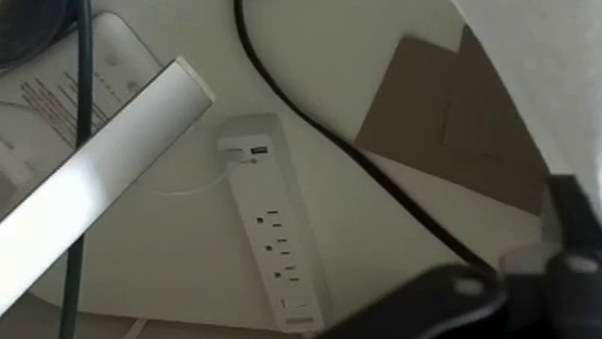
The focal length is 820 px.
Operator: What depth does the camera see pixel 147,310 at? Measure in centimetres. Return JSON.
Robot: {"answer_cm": 78}
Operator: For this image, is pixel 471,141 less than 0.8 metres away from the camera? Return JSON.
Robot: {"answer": true}
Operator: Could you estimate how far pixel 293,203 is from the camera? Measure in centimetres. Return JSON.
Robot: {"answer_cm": 67}
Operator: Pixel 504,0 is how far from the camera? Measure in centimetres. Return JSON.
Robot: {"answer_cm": 14}
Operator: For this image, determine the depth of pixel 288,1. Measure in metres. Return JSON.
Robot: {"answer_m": 0.59}
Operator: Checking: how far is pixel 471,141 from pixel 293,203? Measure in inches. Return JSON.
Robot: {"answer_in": 6}
